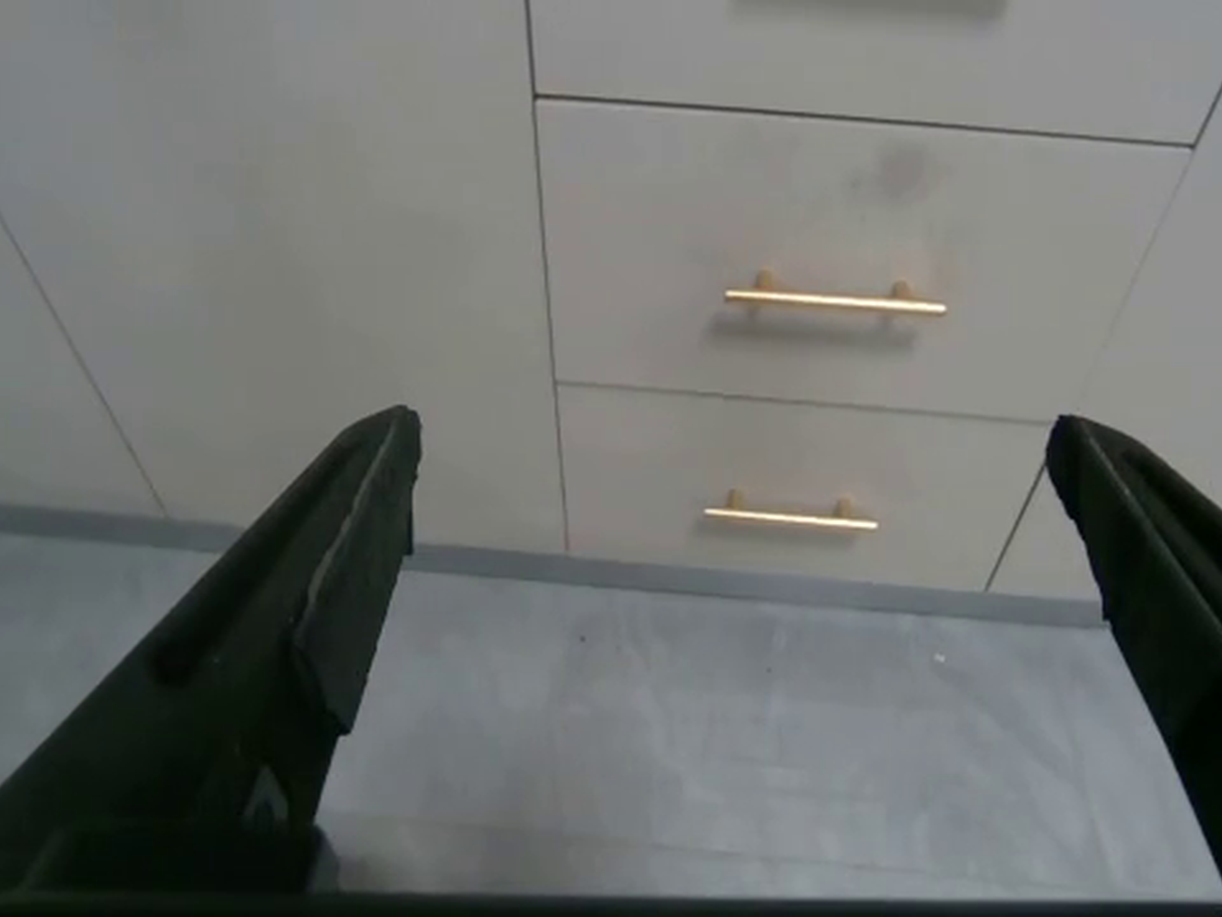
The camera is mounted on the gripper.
wondering how long the drawer at (701,199) is
A: 16.0 inches
B: 3.5 inches
C: 7.5 inches
D: 1.6 inches
A
